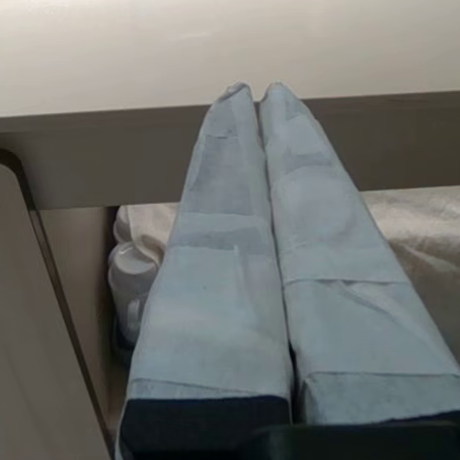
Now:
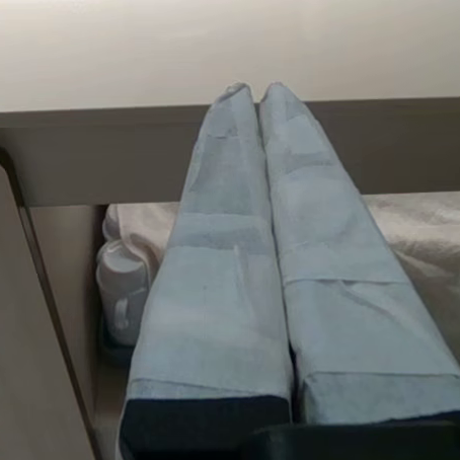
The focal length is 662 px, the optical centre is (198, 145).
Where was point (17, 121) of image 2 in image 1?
[26, 124]
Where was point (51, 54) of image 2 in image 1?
[58, 57]
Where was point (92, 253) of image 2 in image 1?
[104, 255]
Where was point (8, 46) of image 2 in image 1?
[15, 51]
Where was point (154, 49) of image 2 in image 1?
[160, 50]
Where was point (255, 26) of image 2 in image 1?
[260, 25]
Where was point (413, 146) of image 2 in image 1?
[421, 141]
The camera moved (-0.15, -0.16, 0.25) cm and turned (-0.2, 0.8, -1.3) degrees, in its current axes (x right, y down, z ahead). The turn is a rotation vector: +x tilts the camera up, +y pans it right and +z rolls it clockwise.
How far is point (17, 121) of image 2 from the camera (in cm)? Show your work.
Match in image 1: (26, 124)
Lens distortion: small
With the camera's turn undone = (26, 124) rotated by (0.2, -0.8, 1.3) degrees = (17, 118)
Disparity in y = 118 - 121 = -3 px, too small to triangulate
Depth by eye: about 48.0 cm
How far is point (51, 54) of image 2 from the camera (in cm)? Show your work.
Match in image 1: (58, 57)
Lens distortion: small
With the camera's turn undone = (58, 57) rotated by (0.2, -0.8, 1.3) degrees = (50, 51)
Disparity in y = 51 - 54 = -3 px, too small to triangulate
Depth by eye: about 53.3 cm
